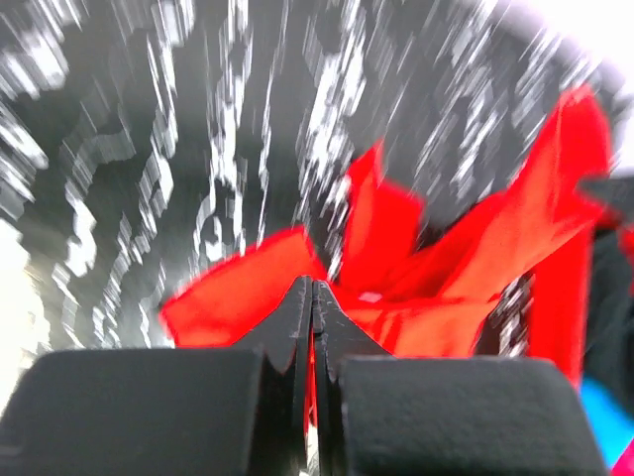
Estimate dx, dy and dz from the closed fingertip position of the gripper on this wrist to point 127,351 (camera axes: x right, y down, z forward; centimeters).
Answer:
(-1.5, -0.9, -11.5)

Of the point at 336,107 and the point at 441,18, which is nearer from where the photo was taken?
the point at 336,107

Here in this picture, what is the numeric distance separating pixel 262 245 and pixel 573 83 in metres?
0.62

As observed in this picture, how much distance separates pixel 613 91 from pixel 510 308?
483 millimetres

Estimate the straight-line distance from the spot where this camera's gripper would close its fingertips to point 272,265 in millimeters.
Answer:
243

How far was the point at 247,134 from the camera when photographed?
382 mm

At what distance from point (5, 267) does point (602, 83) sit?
0.91 meters

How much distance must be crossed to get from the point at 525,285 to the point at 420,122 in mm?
295

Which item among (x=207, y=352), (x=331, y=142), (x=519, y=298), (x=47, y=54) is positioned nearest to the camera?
(x=207, y=352)

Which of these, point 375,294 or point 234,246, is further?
point 375,294

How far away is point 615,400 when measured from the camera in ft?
1.83

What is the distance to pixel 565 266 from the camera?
20.60 inches

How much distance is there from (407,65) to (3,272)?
0.47 meters

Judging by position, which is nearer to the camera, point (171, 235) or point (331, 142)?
point (171, 235)

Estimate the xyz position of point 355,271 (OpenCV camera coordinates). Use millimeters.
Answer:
(41, 33, 435)

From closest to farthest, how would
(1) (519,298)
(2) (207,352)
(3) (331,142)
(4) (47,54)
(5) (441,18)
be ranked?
1. (2) (207,352)
2. (4) (47,54)
3. (3) (331,142)
4. (5) (441,18)
5. (1) (519,298)

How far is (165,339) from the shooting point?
343 mm

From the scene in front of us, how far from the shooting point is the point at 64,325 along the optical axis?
308 mm

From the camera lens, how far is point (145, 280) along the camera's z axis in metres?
0.34

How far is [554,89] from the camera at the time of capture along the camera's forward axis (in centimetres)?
62.1

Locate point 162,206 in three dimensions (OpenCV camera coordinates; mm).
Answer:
(-139, -31, 344)

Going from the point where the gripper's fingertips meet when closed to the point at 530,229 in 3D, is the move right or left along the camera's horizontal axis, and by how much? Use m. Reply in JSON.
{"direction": "right", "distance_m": 0.188}

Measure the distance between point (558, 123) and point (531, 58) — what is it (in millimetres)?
362

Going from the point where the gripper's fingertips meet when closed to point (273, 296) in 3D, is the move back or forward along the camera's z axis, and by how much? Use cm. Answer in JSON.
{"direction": "forward", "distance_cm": 23.7}

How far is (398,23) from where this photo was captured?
0.47 m

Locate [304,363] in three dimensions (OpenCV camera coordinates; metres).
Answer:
(-0.003, 0.024, 0.077)

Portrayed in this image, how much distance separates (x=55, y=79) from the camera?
309mm
